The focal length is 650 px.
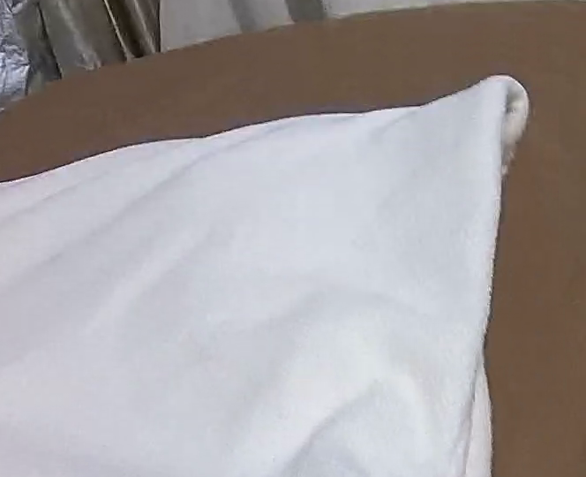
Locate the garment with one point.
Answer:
(176, 329)

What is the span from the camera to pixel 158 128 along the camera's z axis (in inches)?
21.55

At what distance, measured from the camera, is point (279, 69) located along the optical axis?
60.2 cm

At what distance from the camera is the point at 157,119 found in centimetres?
57.4

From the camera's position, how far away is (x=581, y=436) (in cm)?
17.3

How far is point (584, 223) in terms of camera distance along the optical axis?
0.872 feet

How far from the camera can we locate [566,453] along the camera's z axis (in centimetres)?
16.9
